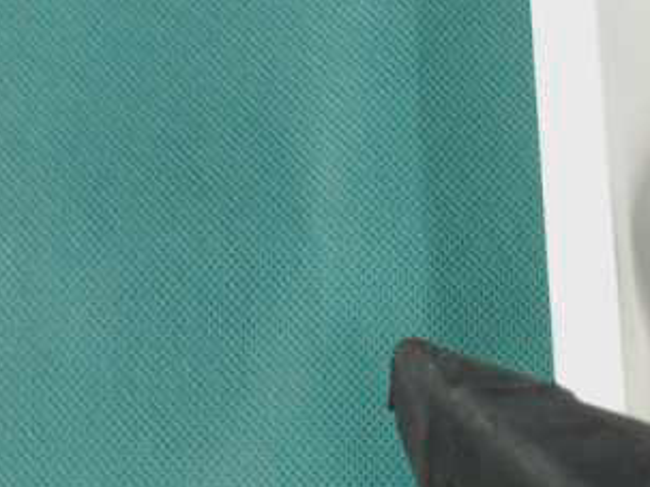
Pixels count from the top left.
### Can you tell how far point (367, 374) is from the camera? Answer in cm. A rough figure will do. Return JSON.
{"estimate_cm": 26}

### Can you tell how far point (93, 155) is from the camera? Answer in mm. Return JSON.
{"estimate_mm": 266}

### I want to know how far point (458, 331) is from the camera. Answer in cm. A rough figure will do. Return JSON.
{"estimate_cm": 26}

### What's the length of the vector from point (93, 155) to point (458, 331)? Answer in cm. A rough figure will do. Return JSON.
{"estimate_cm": 8}

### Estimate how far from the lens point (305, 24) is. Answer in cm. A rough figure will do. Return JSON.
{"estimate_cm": 28}

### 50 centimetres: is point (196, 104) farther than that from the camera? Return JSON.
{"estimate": false}

